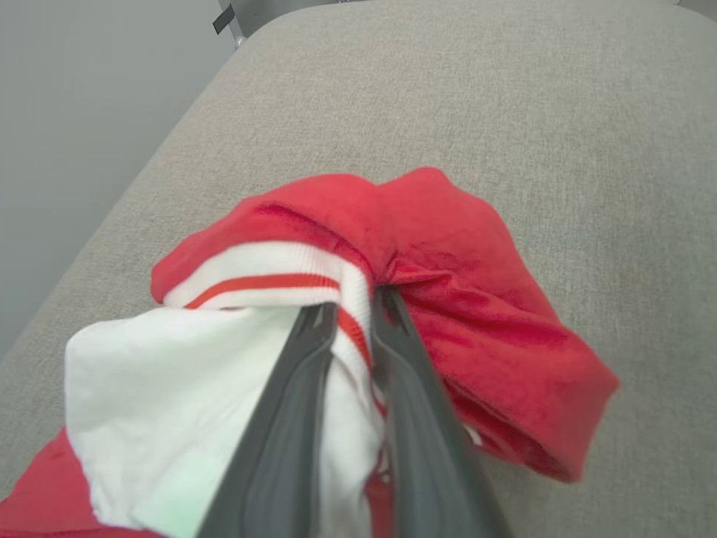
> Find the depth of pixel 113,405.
Maybe 11.7 cm.
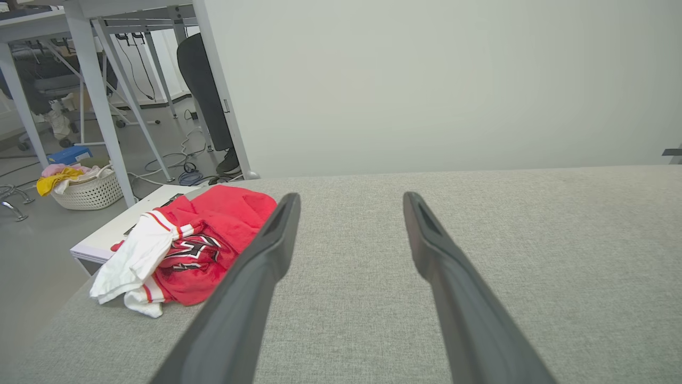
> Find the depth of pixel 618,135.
Maybe 62.2 cm.
